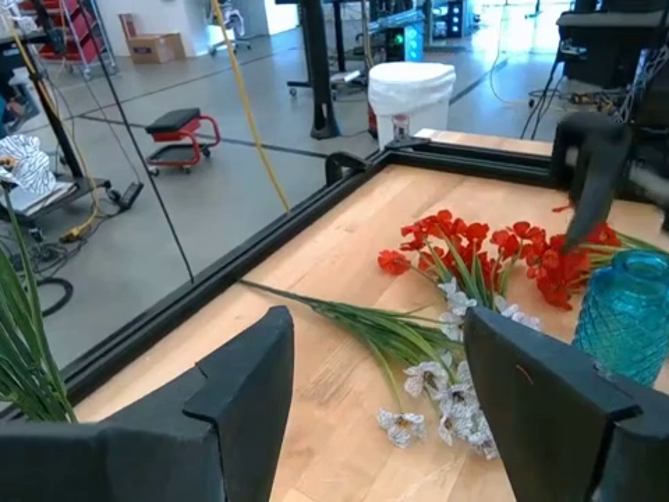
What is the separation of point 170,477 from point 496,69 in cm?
534.1

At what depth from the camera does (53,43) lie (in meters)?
2.46

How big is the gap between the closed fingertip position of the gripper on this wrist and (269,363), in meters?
0.04

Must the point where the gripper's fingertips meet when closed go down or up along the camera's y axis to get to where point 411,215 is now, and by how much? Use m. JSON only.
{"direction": "up", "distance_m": 0.068}

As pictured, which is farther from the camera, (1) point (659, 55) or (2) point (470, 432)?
(1) point (659, 55)

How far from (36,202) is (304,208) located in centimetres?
276.8

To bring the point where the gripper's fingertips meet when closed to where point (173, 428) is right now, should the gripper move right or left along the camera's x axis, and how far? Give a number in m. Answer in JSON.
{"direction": "left", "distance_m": 0.031}

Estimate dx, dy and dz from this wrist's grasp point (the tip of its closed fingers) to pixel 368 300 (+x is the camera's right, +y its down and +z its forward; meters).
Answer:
(0.025, 0.032, 0.365)

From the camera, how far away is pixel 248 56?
239.78 inches

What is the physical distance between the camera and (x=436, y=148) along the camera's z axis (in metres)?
0.78

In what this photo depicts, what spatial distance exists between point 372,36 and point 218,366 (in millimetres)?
5440

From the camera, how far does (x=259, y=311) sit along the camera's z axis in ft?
1.56

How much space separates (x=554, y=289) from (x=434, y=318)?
0.397 ft

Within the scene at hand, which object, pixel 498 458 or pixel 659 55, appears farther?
pixel 659 55

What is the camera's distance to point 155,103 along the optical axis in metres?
4.70

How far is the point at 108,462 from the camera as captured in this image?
3.6 cm

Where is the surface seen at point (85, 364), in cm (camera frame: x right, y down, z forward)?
(-22.3, 10.2, 40.3)

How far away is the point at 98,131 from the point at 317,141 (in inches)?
85.99

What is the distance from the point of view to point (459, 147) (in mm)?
769

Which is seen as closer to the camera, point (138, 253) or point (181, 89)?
point (138, 253)

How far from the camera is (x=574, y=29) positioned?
1.05m

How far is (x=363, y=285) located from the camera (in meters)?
0.50

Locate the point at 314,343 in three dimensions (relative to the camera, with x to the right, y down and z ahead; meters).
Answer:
(-0.019, 0.088, 0.427)

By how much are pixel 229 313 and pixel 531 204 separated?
423mm

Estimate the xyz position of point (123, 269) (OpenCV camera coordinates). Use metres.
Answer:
(-1.082, 0.097, 2.314)

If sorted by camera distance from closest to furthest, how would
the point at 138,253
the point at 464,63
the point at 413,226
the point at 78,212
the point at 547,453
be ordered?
1. the point at 547,453
2. the point at 413,226
3. the point at 138,253
4. the point at 78,212
5. the point at 464,63

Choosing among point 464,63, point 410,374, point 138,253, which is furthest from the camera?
point 464,63
